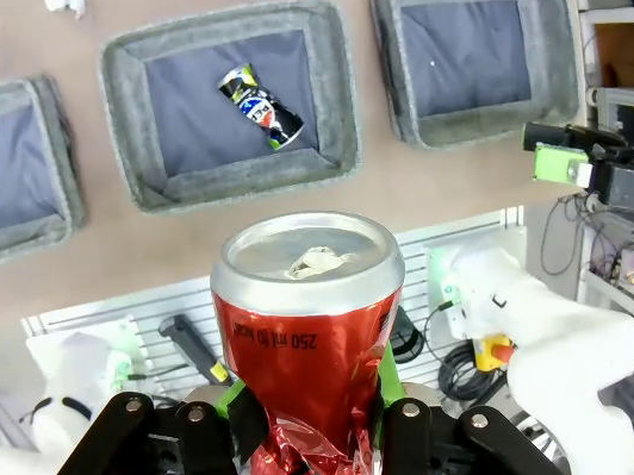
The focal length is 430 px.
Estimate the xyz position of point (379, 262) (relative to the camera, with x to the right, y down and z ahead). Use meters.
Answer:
(0.015, 0.006, 0.100)

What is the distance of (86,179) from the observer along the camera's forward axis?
0.531m

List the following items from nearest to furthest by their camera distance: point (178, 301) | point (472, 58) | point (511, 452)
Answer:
point (511, 452) < point (472, 58) < point (178, 301)

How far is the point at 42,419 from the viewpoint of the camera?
0.533 meters

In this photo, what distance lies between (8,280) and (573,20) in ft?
3.107

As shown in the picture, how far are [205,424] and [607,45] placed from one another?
6.645ft

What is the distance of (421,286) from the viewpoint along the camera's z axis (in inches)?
33.61

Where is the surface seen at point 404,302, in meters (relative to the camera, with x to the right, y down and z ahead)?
(0.178, 0.132, 0.863)

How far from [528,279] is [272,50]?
0.564 metres

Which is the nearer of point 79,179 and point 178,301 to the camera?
point 79,179

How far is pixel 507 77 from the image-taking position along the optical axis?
1.935 feet

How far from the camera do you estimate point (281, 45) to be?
0.520 m

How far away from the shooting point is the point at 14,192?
1.663 ft

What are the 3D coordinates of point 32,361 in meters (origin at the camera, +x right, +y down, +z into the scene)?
(-1.212, 0.523, 1.522)

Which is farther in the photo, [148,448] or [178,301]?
[178,301]

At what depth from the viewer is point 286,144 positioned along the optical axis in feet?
1.859

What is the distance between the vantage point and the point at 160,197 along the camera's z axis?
0.534 metres

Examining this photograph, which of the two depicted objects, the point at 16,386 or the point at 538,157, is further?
the point at 16,386

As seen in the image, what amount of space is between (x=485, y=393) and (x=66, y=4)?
1.156 meters

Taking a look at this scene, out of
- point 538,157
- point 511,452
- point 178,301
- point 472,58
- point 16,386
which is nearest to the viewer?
point 511,452

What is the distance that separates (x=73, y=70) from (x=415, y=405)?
57.2 centimetres

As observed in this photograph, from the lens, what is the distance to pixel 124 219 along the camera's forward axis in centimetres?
56.1

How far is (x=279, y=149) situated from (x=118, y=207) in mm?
235
